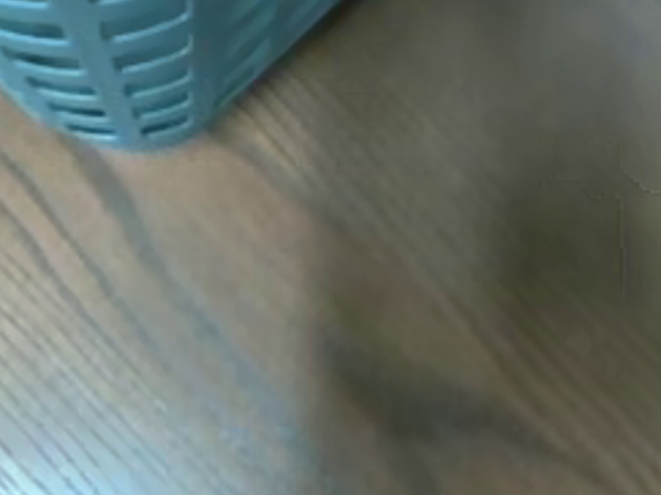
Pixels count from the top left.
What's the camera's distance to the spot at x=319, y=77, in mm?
368 mm
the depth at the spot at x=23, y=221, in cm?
34.1 cm
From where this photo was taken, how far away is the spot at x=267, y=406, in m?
0.333 m
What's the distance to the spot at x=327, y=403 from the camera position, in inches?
13.2 in
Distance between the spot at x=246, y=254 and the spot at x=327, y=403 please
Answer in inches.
2.6 in
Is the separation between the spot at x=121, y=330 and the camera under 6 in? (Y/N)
N
